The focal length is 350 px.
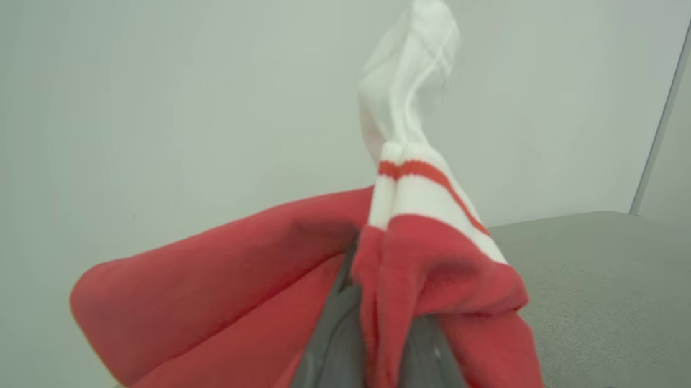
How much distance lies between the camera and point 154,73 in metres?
0.466

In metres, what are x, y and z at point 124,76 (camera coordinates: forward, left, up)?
(0.452, 0.268, 0.143)

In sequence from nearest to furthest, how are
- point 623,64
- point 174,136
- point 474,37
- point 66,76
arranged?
point 66,76, point 174,136, point 474,37, point 623,64

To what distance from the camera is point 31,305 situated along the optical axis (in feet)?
1.484

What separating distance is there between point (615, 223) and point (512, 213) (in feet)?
1.055

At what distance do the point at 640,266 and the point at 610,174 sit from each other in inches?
24.57

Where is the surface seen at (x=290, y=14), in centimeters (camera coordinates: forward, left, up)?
(53.2, 7.8, 26.0)

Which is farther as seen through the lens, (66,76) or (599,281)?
(599,281)

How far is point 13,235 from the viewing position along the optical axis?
429mm

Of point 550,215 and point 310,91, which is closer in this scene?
point 310,91

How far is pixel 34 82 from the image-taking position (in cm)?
41.0

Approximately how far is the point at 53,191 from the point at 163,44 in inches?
8.92

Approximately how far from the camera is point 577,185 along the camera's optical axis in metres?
1.040

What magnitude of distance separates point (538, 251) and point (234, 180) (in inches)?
23.62

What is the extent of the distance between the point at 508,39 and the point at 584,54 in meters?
0.305

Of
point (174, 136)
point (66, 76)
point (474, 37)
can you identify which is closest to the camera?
point (66, 76)

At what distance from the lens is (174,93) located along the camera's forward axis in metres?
0.483

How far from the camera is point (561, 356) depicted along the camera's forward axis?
391 mm

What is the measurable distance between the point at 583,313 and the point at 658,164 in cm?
82.1

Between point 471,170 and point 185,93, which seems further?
point 471,170

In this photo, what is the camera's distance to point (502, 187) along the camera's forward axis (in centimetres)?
86.1

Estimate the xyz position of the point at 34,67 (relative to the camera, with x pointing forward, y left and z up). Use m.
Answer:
(0.407, 0.343, 0.140)

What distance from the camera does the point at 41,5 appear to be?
398 mm
